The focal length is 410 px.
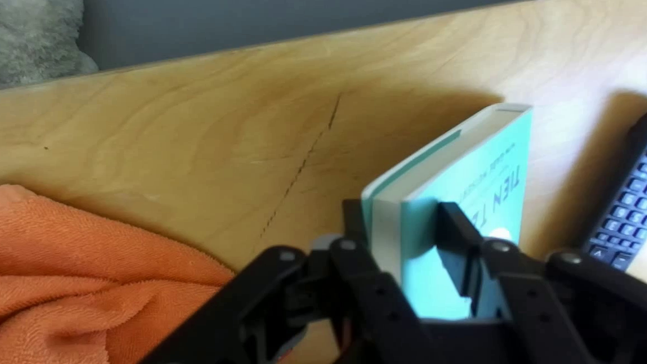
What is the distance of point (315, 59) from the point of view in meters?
0.236

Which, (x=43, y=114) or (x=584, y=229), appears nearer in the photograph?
(x=43, y=114)

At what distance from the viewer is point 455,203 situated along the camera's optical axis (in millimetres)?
161

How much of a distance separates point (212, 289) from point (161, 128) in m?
0.109

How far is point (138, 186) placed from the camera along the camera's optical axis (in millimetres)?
247

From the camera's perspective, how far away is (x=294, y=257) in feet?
0.384

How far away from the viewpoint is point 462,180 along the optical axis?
18.0cm

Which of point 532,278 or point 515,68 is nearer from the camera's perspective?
point 532,278

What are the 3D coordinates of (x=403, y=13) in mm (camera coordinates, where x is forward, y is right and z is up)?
(458, 89, 189)

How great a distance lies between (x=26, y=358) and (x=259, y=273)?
172 millimetres

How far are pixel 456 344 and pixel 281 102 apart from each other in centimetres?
18.2

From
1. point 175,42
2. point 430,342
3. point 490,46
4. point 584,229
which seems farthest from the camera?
point 175,42

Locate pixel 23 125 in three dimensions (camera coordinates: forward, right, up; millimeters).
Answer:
(224, -164, 31)

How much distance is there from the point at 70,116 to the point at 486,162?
0.222 meters

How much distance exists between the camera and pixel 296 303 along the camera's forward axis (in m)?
0.117

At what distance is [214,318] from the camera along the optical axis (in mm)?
93

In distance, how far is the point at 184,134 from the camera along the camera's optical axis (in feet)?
0.788

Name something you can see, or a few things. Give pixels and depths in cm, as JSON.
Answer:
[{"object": "remote control", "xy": [641, 190], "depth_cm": 27.6}]
